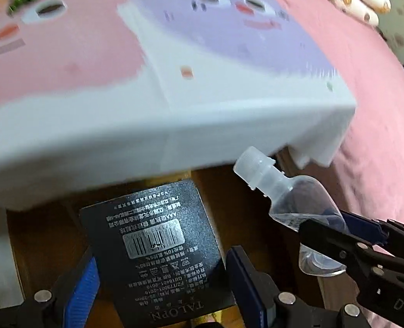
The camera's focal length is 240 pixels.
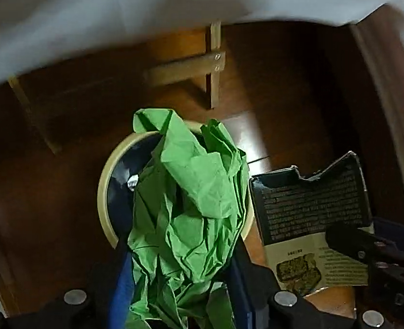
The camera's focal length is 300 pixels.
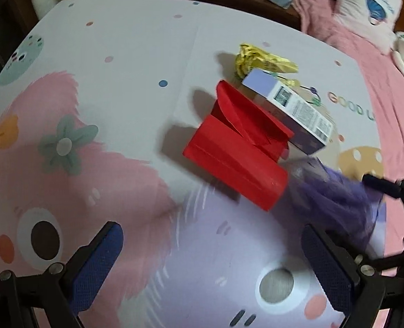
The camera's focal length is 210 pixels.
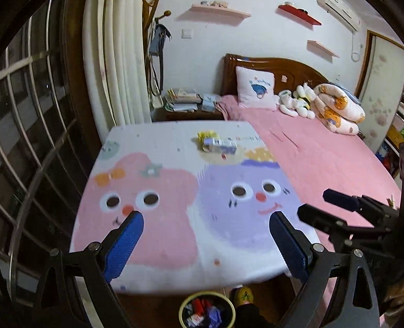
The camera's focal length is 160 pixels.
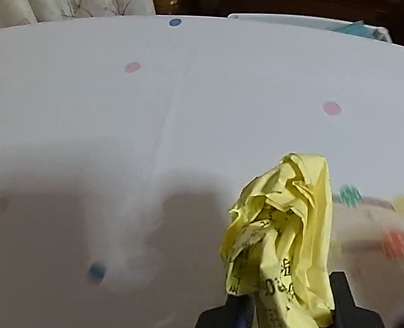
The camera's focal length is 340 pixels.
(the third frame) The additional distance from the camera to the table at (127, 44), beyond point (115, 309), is 9.4 cm.
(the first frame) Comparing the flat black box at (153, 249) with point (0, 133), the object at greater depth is point (0, 133).
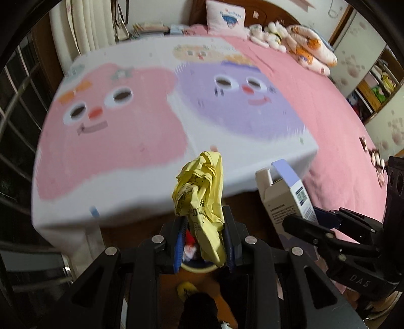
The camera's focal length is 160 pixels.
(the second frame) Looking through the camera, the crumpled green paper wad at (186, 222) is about 10.4 cm away.
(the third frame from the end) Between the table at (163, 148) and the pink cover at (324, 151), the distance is 108.1 cm.
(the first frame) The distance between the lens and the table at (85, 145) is 18.7 cm.
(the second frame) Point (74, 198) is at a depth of 64.6 cm.
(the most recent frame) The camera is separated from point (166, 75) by 32.9 cm.
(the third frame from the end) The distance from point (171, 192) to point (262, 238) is 26.9 cm.
